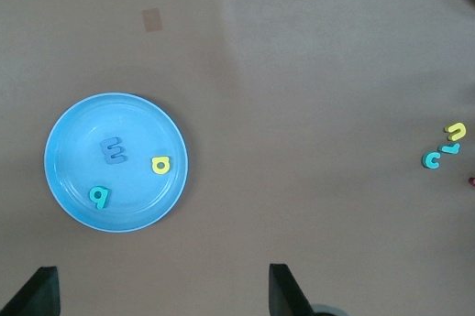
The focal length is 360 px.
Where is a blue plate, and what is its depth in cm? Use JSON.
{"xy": [116, 152], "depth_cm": 50.7}
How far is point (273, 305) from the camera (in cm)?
14.3
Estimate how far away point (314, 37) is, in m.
0.501
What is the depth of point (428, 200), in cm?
53.9
